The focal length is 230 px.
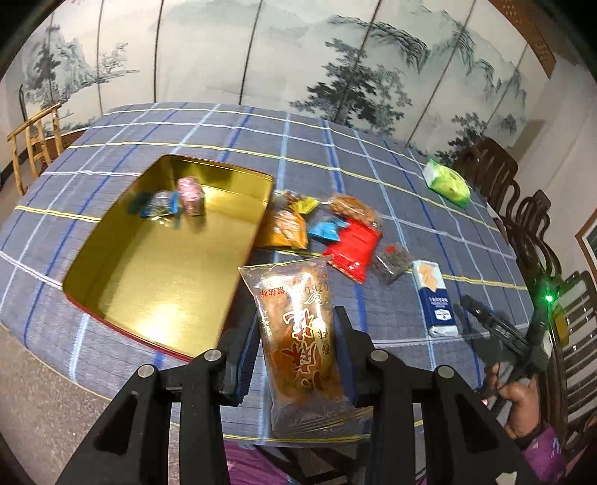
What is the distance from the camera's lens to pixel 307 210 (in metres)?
0.31

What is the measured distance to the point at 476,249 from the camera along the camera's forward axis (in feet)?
1.35

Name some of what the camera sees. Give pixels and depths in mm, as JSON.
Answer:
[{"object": "brown pastry pack", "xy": [302, 336], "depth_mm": 102}, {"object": "gold tin", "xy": [168, 261], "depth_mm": 232}]

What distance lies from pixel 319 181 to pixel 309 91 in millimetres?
839

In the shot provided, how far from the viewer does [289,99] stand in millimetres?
952

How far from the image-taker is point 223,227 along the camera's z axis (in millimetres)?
278

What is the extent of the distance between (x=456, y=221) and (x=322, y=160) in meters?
0.35

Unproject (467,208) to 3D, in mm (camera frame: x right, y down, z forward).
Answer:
(500, -134, 532)

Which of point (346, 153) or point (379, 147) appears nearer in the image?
point (346, 153)

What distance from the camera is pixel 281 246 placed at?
28.2cm

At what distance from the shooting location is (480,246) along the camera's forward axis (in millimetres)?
428

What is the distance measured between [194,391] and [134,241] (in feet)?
0.83

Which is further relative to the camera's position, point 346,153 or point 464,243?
point 346,153

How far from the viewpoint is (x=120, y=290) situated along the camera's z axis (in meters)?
0.20

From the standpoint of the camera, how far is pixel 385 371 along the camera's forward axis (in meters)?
0.07

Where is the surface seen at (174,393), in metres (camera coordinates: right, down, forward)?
(-0.043, 0.049, 0.061)

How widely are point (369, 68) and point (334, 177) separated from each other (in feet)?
2.86

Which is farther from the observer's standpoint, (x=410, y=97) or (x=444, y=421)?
(x=410, y=97)
